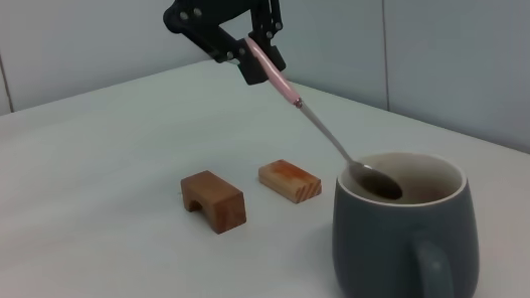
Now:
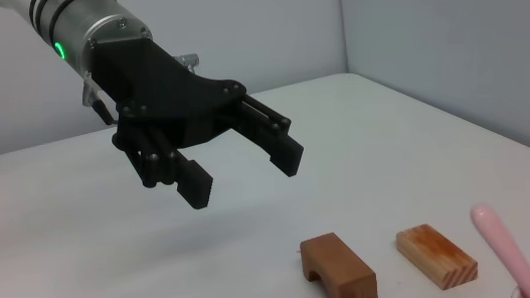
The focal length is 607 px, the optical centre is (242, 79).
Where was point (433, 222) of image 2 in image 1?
[288, 161]
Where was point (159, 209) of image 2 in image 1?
[48, 178]
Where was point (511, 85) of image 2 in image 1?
[344, 53]
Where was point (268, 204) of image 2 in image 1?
[149, 164]
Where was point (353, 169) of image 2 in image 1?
[221, 131]
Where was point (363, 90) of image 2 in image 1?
[227, 71]
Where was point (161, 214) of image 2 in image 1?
[50, 181]
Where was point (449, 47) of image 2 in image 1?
[295, 27]
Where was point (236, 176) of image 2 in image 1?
[118, 146]
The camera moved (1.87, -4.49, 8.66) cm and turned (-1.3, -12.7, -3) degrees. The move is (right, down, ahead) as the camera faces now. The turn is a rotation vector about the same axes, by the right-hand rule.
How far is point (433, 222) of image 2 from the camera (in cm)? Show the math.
Same point in image 1: (288, 161)
Lens distortion: small
Without the rotation = (288, 161) rotated by (1.3, 12.7, 3) degrees = (423, 156)
Shift in y = 156 − 222 = -66 px
Pixels from centre = 156 − 79 = 77 px
Depth = (focal length × move down − pixels from centre × move ahead) ÷ shift = (607 × (-4.49) − 77 × 8.66) ÷ (-66) = (-2725.43 − 666.82) ÷ (-66) = -3392.25 ÷ (-66) = 51.4 cm
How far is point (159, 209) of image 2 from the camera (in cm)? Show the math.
Same point in image 1: (48, 178)
Lens distortion: small
Without the rotation = (48, 178) rotated by (1.3, 12.7, 3) degrees = (185, 153)
Shift in y = 153 − 209 = -56 px
Pixels from centre = 153 − 79 = 74 px
Depth = (focal length × move down − pixels from centre × move ahead) ÷ shift = (607 × (-4.49) − 74 × 8.66) ÷ (-56) = (-2725.43 − 640.84) ÷ (-56) = -3366.27 ÷ (-56) = 60.1 cm
